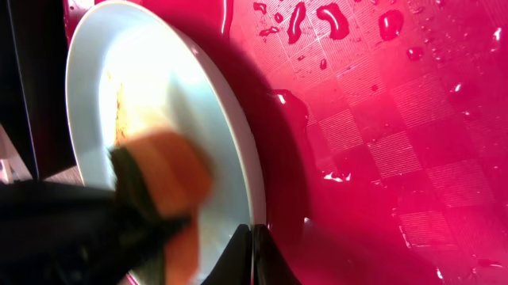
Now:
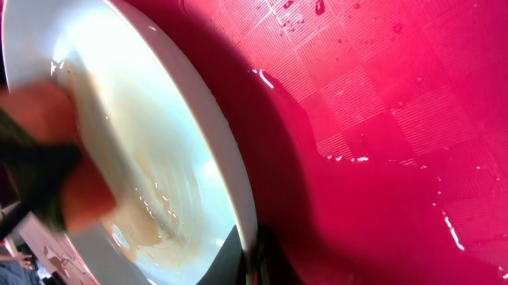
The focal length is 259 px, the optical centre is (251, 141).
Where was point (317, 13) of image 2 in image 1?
[321, 68]
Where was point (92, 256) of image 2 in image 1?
hidden
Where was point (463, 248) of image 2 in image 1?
[409, 247]
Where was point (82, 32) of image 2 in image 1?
[138, 49]
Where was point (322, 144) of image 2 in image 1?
[318, 162]
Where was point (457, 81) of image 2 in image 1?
[411, 129]
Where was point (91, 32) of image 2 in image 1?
[145, 51]
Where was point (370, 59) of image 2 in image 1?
[355, 106]
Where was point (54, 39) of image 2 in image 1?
[112, 51]
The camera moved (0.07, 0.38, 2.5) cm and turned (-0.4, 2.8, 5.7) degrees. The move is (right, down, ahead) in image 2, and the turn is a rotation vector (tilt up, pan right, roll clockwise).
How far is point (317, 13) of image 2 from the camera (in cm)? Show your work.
Match in image 1: (321, 68)
Lens distortion: small
With the camera's turn undone = (321, 68) rotated by (0.4, -2.8, -5.7) degrees = (300, 61)
Shift in y = 61 - 13 = 48 px
Pixels from centre = 61 - 141 = -80 px
Depth = (focal length × move down - pixels from centre × move ahead) / shift = (259 × 0.38 - (-80) × 2.5) / 48 = (98.42 - (-200)) / 48 = 298.42 / 48 = 6.2 cm
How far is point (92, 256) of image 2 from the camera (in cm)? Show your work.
Match in image 1: hidden, so can't triangulate
Depth ≈ 17.7 cm
